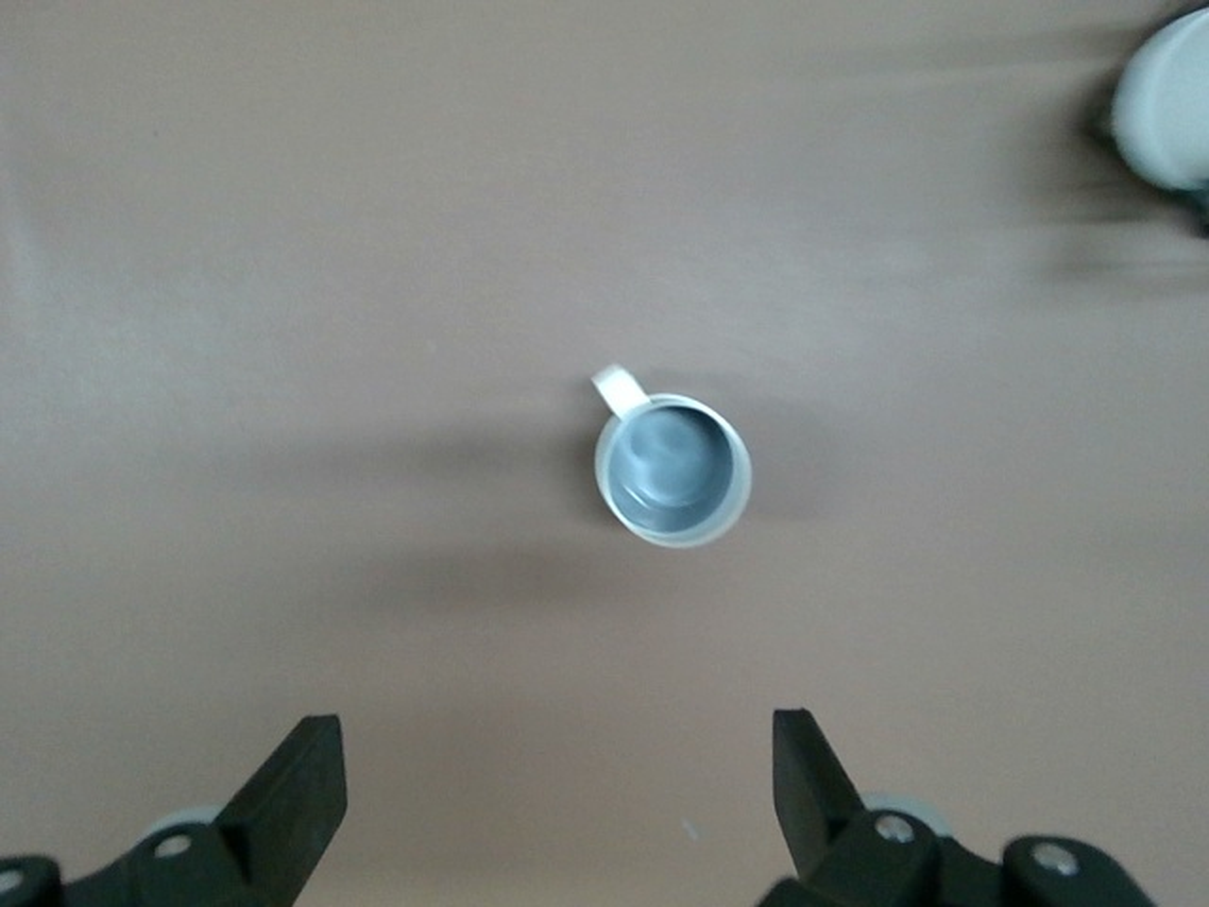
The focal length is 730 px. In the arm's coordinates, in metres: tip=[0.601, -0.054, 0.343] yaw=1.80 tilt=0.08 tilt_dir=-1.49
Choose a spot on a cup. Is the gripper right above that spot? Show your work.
Cup: at (673, 471)
Going straight down, the gripper lands at: (625, 506)
Offset right in the picture ≈ 0.029 m
Offset up in the picture ≈ 0.015 m
Picture right, in the arm's axes = (cos(yaw), sin(yaw)) = (cos(1.80), sin(1.80)) = (-0.227, 0.974)
Picture up, in the arm's axes = (-sin(yaw), cos(yaw)) = (-0.974, -0.227)
Move = offset right · picture right + offset up · picture up = 0.029 · (-0.227, 0.974) + 0.015 · (-0.974, -0.227) = (-0.021, 0.025) m
New position = tip + move = (0.601, -0.054) + (-0.021, 0.025) = (0.580, -0.029) m
Distance to move = √((-0.021)² + 0.025²) = 0.033 m
Lined up (within 0.02 m)? 0.033 ≥ 0.02, so no
